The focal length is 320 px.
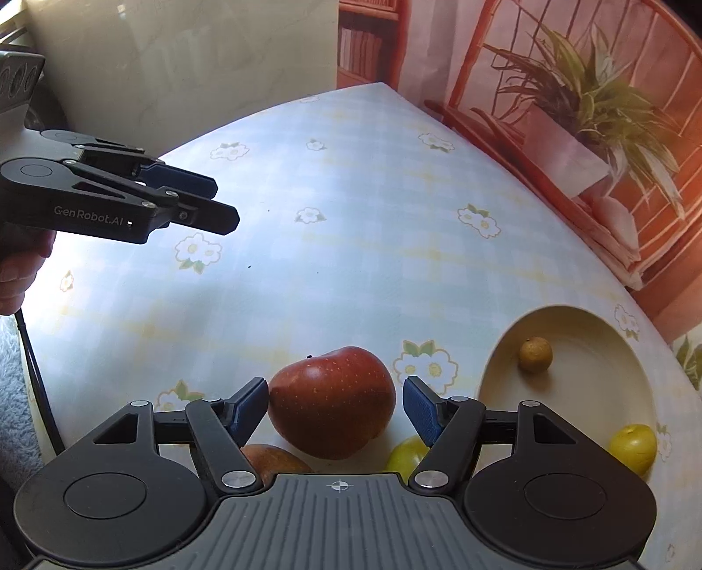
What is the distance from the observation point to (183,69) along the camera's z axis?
71.9 centimetres

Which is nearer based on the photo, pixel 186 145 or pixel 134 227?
pixel 134 227

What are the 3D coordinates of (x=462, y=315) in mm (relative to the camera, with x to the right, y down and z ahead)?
(98, 8, 240)

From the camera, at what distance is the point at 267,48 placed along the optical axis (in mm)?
708

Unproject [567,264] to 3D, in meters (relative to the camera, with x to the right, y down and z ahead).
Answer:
(0.241, -0.043, 0.276)

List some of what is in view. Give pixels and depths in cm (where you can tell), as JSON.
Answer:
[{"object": "yellow-green fruit", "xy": [634, 447]}, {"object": "beige bowl", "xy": [584, 377], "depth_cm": 20.9}, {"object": "brownish fruit", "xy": [277, 461]}, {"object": "big red apple", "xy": [334, 399], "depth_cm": 12.3}, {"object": "small brown fruit", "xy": [535, 354], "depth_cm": 19.8}, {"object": "green fruit", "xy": [406, 456], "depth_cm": 14.7}]

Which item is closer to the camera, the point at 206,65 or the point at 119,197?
the point at 119,197

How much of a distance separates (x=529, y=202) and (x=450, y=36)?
0.31m

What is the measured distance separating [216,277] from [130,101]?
3.355 feet

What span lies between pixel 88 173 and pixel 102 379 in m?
0.16

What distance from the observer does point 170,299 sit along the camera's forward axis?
9.40 inches

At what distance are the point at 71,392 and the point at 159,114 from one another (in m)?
1.03

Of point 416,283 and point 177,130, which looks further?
point 177,130

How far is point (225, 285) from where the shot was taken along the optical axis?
0.25 meters

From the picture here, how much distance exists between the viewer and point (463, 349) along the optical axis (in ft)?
0.74

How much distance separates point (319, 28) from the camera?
2.163ft

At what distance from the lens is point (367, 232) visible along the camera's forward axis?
0.28m

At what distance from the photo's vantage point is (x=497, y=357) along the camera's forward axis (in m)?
0.20
